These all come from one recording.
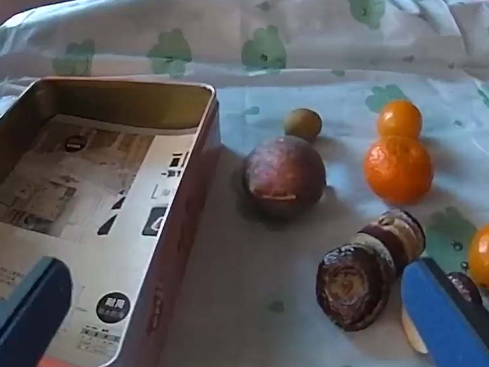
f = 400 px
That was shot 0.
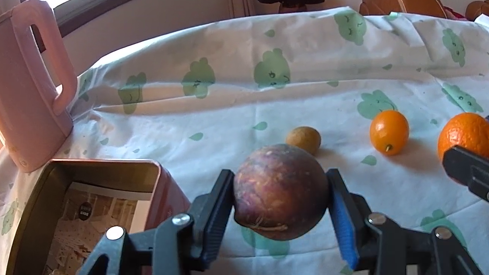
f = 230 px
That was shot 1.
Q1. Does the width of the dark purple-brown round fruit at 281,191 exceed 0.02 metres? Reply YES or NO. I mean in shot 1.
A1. YES

